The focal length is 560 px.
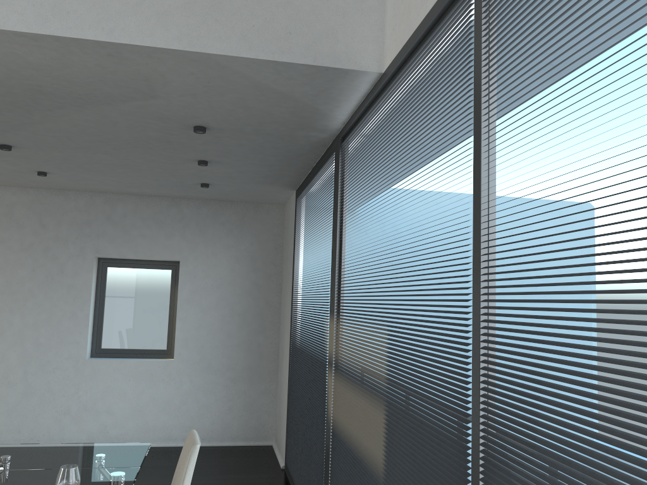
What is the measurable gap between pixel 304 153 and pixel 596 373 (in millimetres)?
3321

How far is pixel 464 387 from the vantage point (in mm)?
1663

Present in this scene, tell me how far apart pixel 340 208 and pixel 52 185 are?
12.1ft

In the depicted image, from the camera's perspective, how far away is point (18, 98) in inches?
128

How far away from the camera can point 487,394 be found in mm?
1520

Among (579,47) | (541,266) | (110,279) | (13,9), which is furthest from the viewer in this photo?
(110,279)

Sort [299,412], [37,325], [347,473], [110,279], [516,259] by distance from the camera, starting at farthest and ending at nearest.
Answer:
[110,279] → [37,325] → [299,412] → [347,473] → [516,259]

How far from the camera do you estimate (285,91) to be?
2982 mm

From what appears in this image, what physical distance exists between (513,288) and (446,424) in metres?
0.58

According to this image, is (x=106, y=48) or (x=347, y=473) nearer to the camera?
(x=106, y=48)

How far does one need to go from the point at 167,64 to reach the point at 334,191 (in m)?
1.41

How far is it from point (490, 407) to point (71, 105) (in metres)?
2.95

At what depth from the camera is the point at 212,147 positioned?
4139mm

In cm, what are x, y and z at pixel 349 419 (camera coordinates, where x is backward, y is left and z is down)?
(-296, -14, 94)

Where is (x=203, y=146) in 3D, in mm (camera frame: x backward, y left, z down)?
(-4114, 879, -707)

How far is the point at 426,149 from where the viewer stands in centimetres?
208

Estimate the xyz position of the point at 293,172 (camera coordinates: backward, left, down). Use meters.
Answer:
(-4.86, 0.26, -0.61)

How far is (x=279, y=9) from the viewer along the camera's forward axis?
2.64 metres

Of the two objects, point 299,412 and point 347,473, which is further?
point 299,412

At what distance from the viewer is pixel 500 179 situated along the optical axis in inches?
59.7

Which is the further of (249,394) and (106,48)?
(249,394)

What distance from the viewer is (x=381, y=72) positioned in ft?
8.87

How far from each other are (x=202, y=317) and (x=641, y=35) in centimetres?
567
